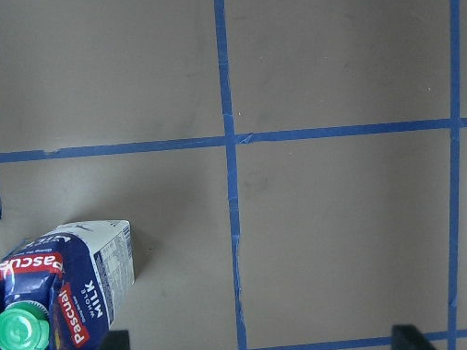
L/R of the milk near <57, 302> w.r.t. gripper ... Left.
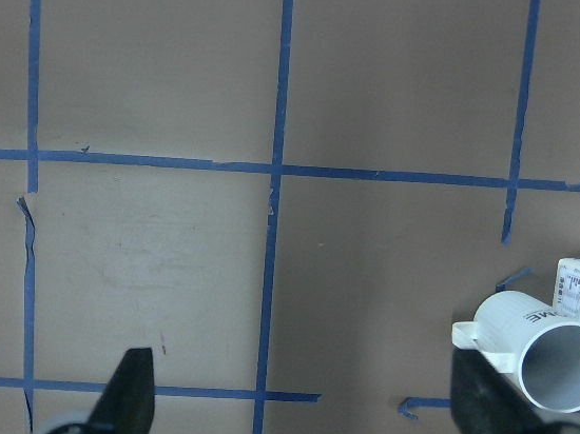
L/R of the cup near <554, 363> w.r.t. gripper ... Right.
